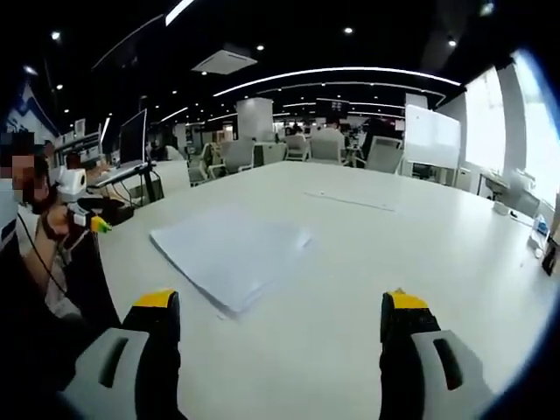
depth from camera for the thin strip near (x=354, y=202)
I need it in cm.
50.9 centimetres

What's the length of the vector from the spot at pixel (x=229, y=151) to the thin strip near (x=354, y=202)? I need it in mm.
2541 millimetres

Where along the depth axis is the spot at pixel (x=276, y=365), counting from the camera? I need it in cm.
13.5 centimetres

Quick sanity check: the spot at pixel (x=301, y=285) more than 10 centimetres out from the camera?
yes

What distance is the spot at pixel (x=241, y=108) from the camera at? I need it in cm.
514.9 centimetres

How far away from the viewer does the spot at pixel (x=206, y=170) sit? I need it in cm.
248.7 centimetres

